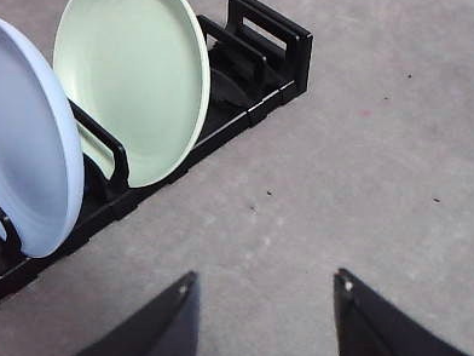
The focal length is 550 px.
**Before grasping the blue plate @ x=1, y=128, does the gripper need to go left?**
yep

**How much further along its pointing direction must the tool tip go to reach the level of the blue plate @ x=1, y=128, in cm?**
~34.9 cm

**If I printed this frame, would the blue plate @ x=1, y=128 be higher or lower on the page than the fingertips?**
higher

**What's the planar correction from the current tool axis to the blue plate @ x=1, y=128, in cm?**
23.1 cm left / 5.6 cm down

